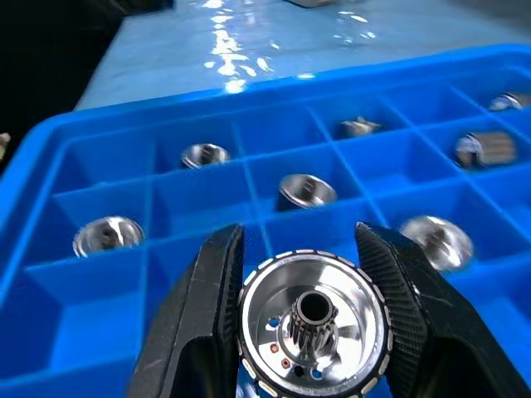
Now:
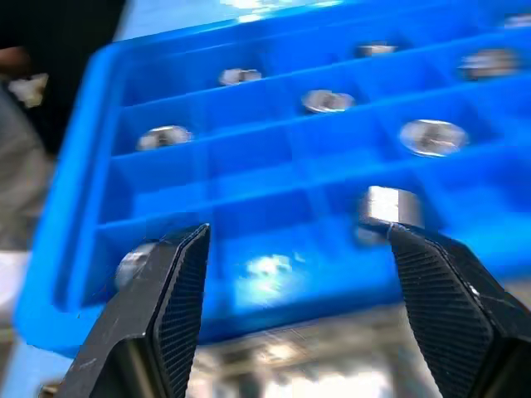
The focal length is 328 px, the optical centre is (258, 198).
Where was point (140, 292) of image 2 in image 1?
on the gripper
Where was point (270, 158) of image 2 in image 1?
hidden
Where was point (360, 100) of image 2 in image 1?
[345, 187]
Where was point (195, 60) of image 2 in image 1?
[156, 136]
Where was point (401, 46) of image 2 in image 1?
[386, 124]
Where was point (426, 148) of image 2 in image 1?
[431, 254]
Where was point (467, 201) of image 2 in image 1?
hidden
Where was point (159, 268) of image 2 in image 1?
on the gripper
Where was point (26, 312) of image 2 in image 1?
out of view
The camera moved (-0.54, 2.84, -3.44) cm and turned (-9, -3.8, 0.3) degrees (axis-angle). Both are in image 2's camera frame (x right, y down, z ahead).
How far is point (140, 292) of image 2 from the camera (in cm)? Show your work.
Same point in image 1: it moves with the camera, so can't triangulate
Depth ≈ 6.6 cm
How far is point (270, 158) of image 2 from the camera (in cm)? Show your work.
Same point in image 1: hidden, so can't triangulate
Depth ≈ 18.6 cm
